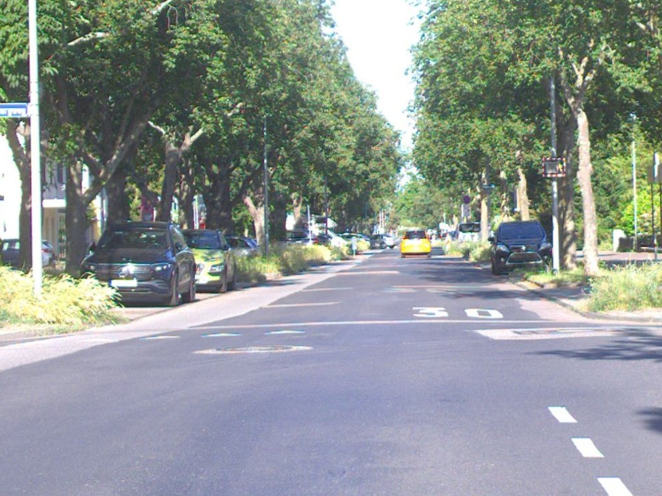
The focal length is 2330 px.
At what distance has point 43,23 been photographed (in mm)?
37835

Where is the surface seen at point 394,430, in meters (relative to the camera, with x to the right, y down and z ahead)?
(0.41, 1.18, 15.16)

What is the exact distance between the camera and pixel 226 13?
48250 millimetres

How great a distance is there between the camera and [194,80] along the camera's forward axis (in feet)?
179

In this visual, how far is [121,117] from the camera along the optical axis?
53.9m

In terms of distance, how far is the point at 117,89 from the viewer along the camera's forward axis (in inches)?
2128

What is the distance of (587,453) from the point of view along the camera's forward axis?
1390 centimetres

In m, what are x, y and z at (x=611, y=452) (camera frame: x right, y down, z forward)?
(1.69, 1.23, 13.98)

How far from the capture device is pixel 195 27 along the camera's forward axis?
1905 inches

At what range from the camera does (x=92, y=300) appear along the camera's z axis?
34.0m

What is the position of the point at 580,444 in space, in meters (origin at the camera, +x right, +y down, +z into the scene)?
(1.55, 1.21, 14.37)

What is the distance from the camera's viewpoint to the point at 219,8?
158 feet
